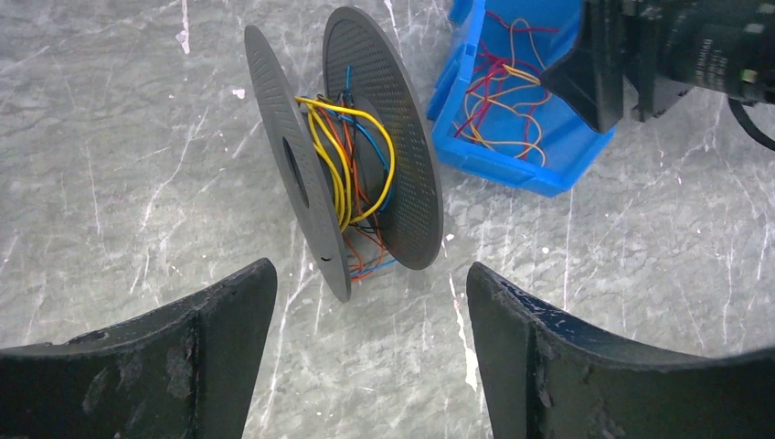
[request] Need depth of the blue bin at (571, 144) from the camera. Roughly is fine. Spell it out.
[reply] Thirty-nine centimetres.
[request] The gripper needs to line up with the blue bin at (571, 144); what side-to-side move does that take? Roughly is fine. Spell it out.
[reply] Nineteen centimetres to the right.
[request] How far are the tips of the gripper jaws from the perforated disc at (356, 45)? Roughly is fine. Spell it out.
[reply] Seventeen centimetres.
